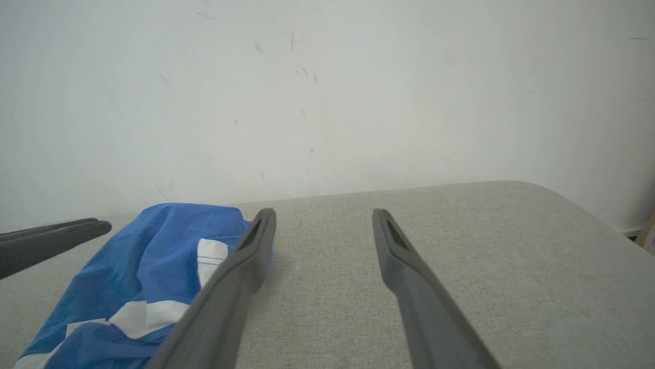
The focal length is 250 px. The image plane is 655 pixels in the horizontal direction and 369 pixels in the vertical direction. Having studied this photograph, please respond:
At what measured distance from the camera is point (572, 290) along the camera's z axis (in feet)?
0.807

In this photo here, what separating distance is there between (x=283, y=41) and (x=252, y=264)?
47.4 cm

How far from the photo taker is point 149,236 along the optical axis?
0.817 ft

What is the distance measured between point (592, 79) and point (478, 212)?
1.413ft

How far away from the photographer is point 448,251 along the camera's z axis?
0.992 feet

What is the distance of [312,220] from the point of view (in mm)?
385

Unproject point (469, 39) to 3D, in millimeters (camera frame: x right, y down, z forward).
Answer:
(268, -267, 456)

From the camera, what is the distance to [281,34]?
1.485 feet

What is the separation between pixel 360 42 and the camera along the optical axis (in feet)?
1.509

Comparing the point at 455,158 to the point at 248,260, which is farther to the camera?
the point at 455,158

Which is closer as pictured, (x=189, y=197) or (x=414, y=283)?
(x=414, y=283)

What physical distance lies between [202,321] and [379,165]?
55.2cm

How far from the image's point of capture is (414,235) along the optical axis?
0.334 meters

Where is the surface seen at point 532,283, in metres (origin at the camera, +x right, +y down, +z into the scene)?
(0.219, 0.105, 0.256)

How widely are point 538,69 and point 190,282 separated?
68.1 cm

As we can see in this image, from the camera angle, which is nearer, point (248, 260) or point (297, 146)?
point (248, 260)

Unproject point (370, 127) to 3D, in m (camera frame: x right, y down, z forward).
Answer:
(0.098, -0.119, 0.541)

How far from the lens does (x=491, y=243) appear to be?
1.026ft

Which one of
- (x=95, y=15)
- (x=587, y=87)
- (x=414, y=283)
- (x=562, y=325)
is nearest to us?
(x=414, y=283)

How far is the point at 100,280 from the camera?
0.237 m

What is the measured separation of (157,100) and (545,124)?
0.830m

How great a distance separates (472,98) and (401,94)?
0.147 metres

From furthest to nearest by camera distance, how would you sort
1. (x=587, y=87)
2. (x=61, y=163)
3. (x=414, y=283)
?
(x=61, y=163) → (x=587, y=87) → (x=414, y=283)
